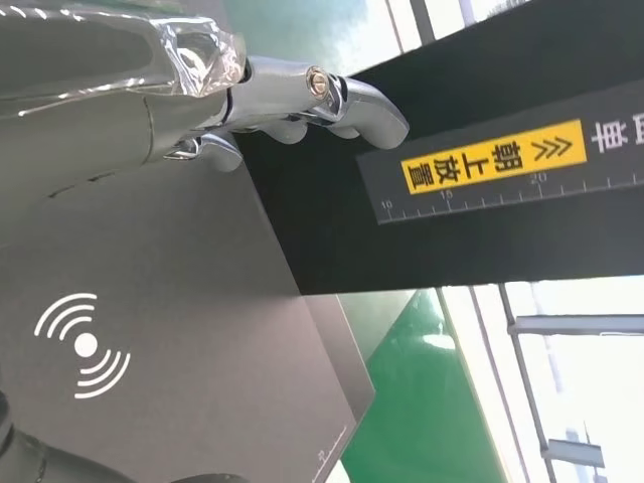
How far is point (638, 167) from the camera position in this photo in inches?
6.98

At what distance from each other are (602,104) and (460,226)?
80 mm

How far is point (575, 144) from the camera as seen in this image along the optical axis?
18.4cm

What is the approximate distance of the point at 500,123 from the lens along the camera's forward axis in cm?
19.4

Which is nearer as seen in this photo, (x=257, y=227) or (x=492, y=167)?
(x=492, y=167)

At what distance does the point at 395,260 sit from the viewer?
25.7 cm

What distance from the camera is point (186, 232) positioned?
240 mm

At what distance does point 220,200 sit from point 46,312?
11.6 cm

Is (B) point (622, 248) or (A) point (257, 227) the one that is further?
(A) point (257, 227)

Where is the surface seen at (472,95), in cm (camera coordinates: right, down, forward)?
(6.6, -6.5, 19.5)

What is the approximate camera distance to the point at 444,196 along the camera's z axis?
8.82 inches

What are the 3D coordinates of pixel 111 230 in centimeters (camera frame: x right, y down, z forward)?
(-10.2, -0.5, 20.4)

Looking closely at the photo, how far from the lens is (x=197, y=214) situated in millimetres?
247

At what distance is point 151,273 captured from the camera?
0.22 meters

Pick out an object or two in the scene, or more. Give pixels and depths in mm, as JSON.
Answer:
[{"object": "plate", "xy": [168, 332], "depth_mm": 223}]

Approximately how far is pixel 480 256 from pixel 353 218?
0.238 feet

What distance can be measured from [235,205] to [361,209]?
8.0cm
